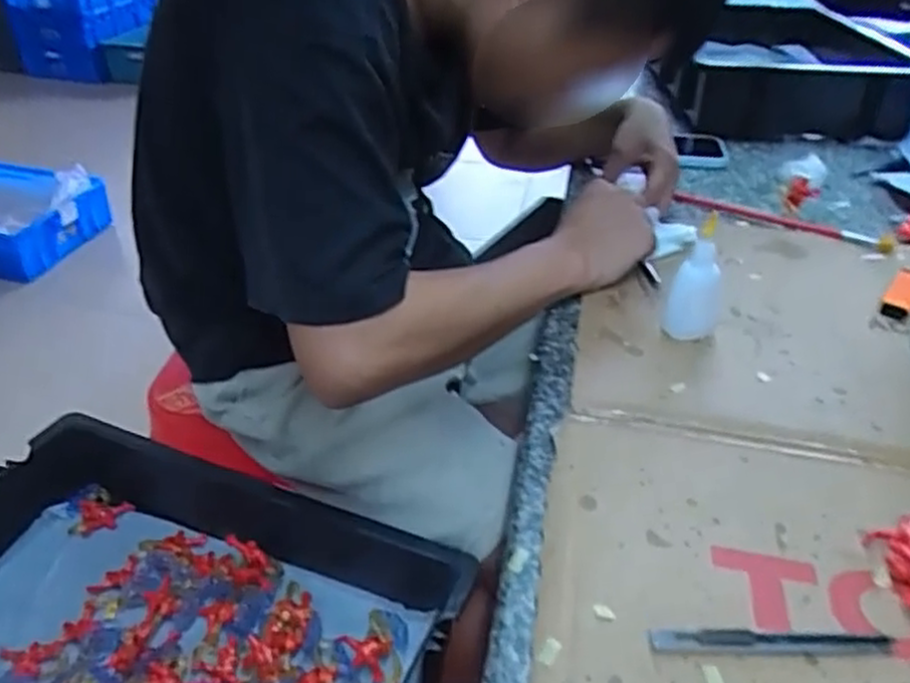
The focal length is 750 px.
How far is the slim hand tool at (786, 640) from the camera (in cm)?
38.0
